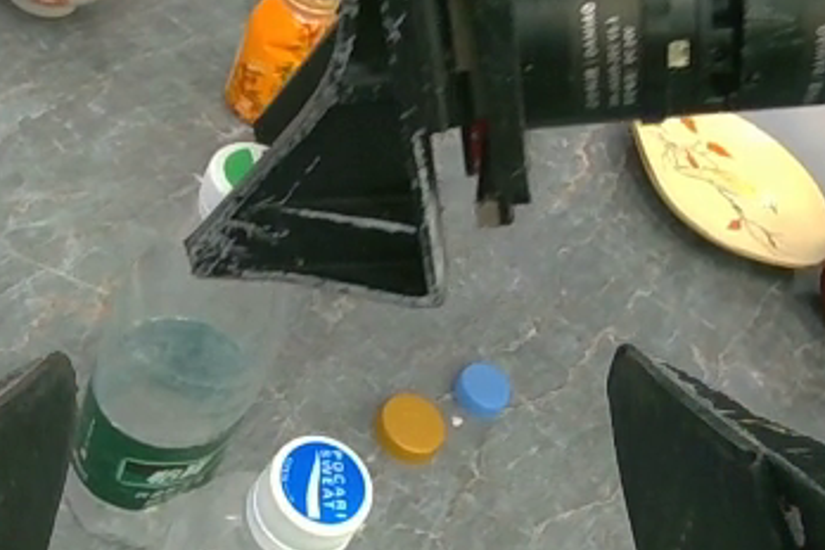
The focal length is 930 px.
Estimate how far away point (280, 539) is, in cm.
24.8
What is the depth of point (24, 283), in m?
0.507
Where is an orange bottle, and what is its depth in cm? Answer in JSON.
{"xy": [295, 17], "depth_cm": 59.9}
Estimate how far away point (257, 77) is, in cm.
62.8
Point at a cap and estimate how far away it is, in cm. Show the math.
Location: (309, 499)
Opposite edges: (265, 468), (352, 534)
Span in the image = sqrt((352 - 265)^2 + (534 - 468)^2) = 109 px
Actual span: about 2.9 cm
Depth = focal length * actual span / span in the image = 930 * 2.9 / 109 = 24.7 cm
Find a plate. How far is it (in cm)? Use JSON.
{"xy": [731, 183], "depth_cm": 82.3}
